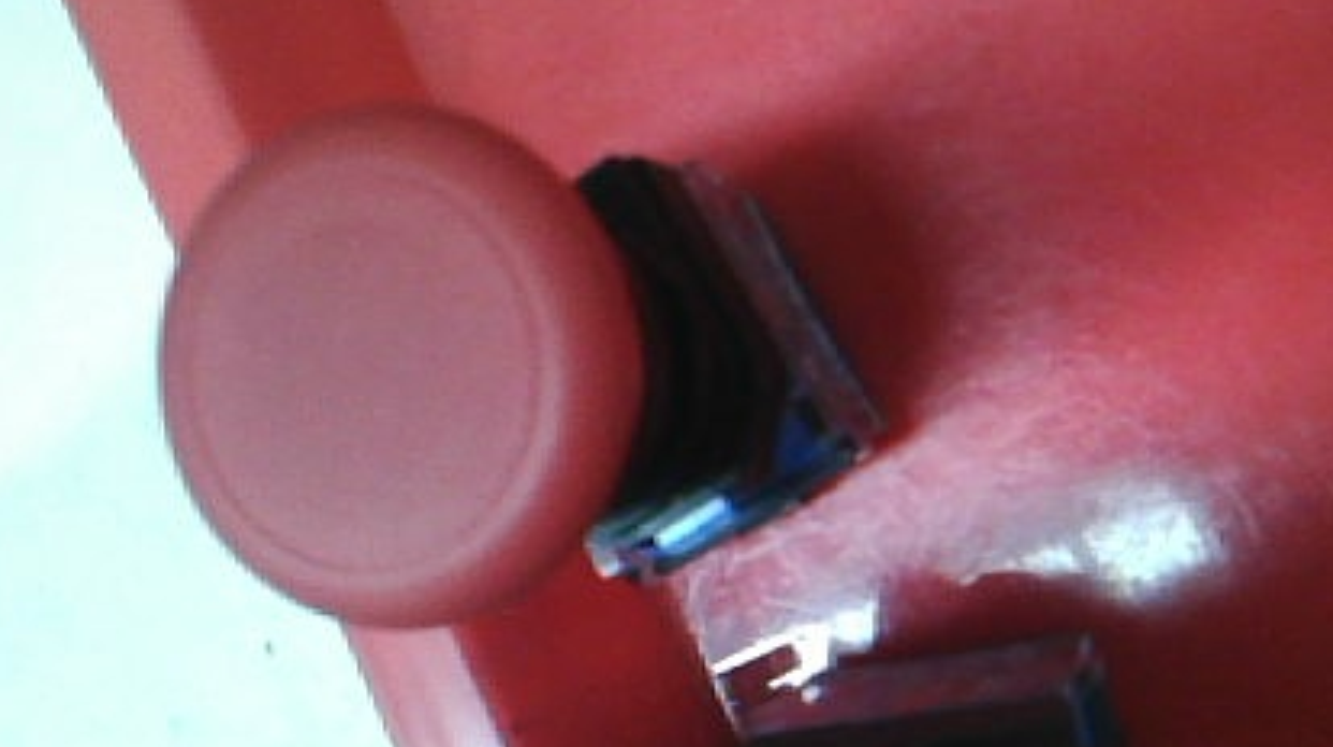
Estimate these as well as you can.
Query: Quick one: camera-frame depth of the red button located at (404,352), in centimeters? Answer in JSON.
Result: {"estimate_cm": 11.4}
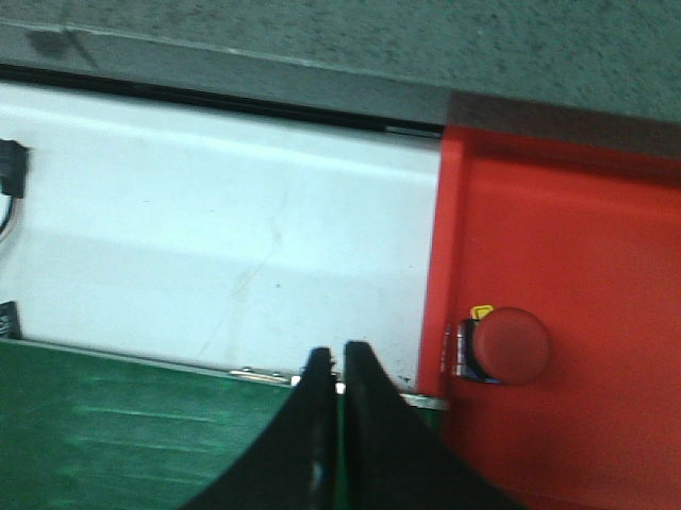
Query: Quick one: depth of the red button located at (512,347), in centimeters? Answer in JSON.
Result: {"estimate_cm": 25.8}
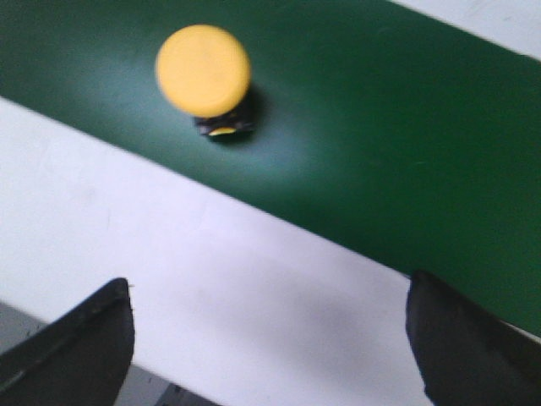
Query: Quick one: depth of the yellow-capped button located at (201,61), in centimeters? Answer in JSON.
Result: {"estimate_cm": 17.3}
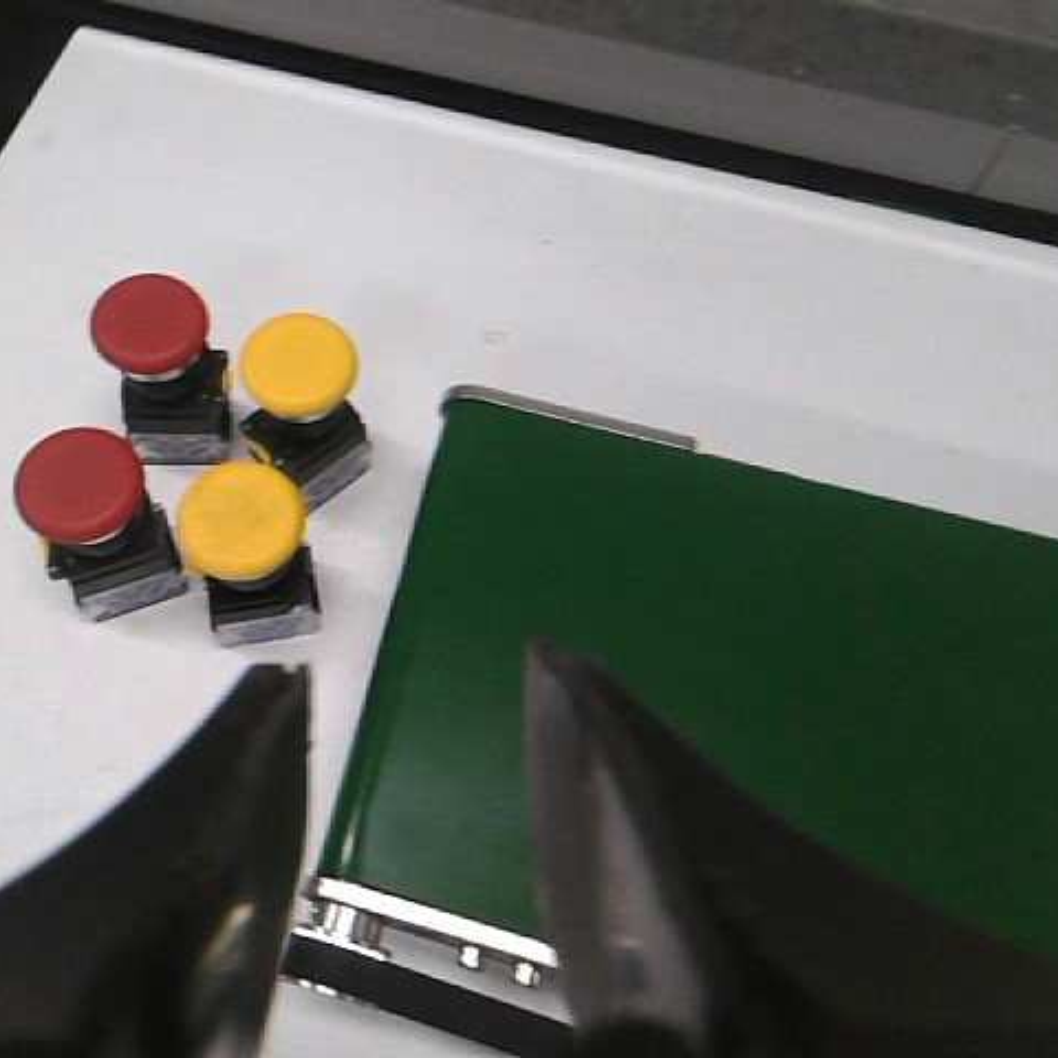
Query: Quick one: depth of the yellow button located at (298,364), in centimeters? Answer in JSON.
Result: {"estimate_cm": 34.2}
